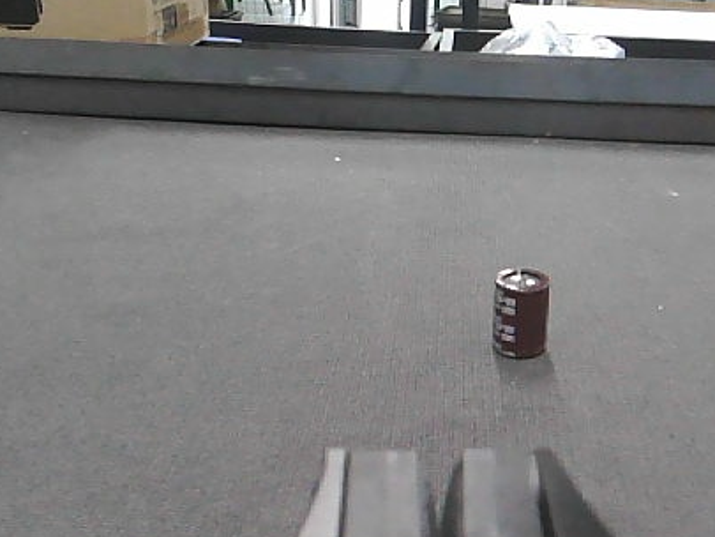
Input: Measure the straight-line distance from pixel (x=136, y=348) to the cylindrical capacitor near (x=519, y=313). Answer in a sentence.
Output: Measured point to point, pixel (x=136, y=348) and the cylindrical capacitor near (x=519, y=313) are 0.206 meters apart.
Input: How far away from the viewer does pixel (x=23, y=62) sit? Answer in a sentence.
Output: The depth at pixel (x=23, y=62) is 0.929 meters.
Input: distance from pixel (x=233, y=474) to pixel (x=659, y=219)? Answer in a sentence.
Output: The vector from pixel (x=233, y=474) to pixel (x=659, y=219) has a length of 0.423 meters.
Input: Of pixel (x=659, y=219) and the cylindrical capacitor near (x=519, y=313), which has the smaller depth? Answer in a sentence.
Output: Depth-wise, of pixel (x=659, y=219) and the cylindrical capacitor near (x=519, y=313), the nearer is the cylindrical capacitor near (x=519, y=313).
Input: Range to pixel (x=387, y=175)? Answer in a sentence.
Output: From the viewpoint of this photo, pixel (x=387, y=175) is 0.766 meters away.
Input: I'd like the distance from the camera to pixel (x=233, y=474). Answer in a sentence.
Output: From the look of it, pixel (x=233, y=474) is 0.376 meters from the camera.
Input: Estimate the distance from the camera to pixel (x=136, y=348). Answer in a sentence.
Output: Measured from the camera, pixel (x=136, y=348) is 0.479 meters away.
Input: From the camera, how far is pixel (x=242, y=248)? Answer in a sentence.
Output: Pixel (x=242, y=248) has a depth from the camera of 0.611 meters.
